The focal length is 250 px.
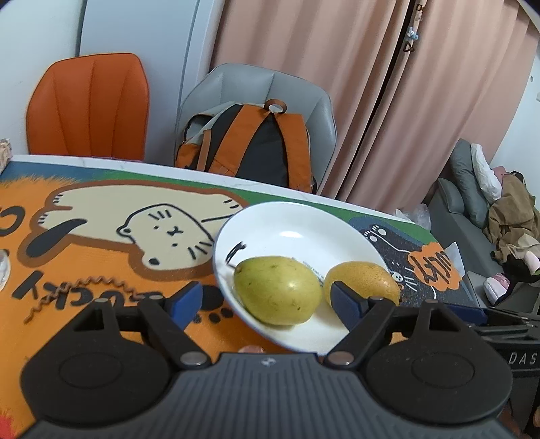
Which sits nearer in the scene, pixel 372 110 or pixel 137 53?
pixel 137 53

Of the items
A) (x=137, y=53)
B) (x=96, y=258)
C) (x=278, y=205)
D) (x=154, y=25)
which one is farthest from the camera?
(x=137, y=53)

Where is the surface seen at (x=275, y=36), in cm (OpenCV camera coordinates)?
(4.4, -99.7, 105.8)

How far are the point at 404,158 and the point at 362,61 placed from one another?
749 millimetres

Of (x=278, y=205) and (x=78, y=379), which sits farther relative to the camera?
(x=278, y=205)

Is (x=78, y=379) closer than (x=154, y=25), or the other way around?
(x=78, y=379)

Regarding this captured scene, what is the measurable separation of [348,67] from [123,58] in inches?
45.17

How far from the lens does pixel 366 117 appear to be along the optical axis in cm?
132.8

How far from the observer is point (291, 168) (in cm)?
62.8

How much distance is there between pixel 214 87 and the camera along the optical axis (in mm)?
659

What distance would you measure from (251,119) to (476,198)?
6.072 feet

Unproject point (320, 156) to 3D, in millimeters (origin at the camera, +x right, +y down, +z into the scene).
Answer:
(152, -194, 692)

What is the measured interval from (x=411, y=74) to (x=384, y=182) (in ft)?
2.65

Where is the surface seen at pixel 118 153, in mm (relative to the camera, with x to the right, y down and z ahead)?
(-549, -263, 782)

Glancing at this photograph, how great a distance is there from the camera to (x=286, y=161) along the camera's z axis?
63.0cm

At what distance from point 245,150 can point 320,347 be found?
51.2cm

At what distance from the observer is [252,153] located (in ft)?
2.01

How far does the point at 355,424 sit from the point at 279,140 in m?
0.66

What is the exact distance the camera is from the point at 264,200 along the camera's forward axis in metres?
0.40

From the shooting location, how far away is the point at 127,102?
69.4cm

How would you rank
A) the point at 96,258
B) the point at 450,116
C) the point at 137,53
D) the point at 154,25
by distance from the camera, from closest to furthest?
the point at 96,258
the point at 154,25
the point at 137,53
the point at 450,116

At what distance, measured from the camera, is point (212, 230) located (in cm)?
31.4

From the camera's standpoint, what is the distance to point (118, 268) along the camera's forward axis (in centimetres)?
23.2
